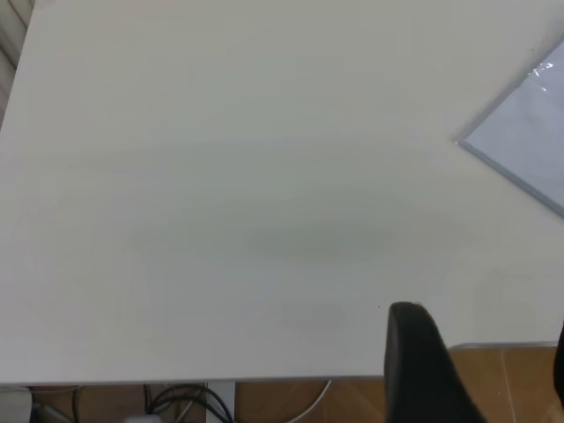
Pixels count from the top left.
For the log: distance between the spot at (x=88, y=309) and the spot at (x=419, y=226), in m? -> About 0.294 meters
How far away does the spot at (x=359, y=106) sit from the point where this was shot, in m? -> About 0.533 meters
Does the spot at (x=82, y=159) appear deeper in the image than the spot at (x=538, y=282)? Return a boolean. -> True
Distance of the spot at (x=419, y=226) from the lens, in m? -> About 0.477 meters
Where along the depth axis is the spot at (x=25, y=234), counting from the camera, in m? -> About 0.490 meters
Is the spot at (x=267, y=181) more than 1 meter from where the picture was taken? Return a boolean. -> False
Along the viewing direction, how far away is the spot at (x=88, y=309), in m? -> About 0.459 meters
